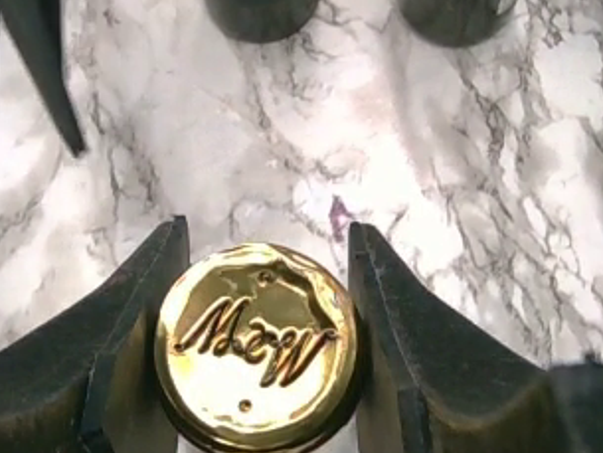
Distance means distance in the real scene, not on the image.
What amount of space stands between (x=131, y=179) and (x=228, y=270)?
0.36m

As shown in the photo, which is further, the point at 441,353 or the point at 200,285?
the point at 200,285

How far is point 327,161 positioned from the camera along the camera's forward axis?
45.4cm

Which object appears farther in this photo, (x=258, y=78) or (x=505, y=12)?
(x=258, y=78)

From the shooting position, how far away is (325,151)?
0.46m

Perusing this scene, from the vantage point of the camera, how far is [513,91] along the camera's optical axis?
1.498 feet

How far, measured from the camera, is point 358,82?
0.47 metres

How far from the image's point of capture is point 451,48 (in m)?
0.47

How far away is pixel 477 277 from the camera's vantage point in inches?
16.80

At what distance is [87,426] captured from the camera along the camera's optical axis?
8.1 centimetres

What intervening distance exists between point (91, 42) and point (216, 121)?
0.10 metres

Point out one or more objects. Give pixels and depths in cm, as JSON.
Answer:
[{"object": "gold cap", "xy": [258, 351], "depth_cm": 10.6}]

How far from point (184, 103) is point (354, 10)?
12.3cm

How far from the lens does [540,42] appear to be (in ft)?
1.53

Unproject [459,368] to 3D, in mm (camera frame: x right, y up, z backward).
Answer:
(16, -14, -80)

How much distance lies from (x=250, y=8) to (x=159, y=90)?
0.268 feet

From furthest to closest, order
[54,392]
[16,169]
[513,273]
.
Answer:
[16,169] > [513,273] > [54,392]

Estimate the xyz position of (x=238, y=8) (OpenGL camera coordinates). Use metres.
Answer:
(-0.037, 0.126, -0.440)
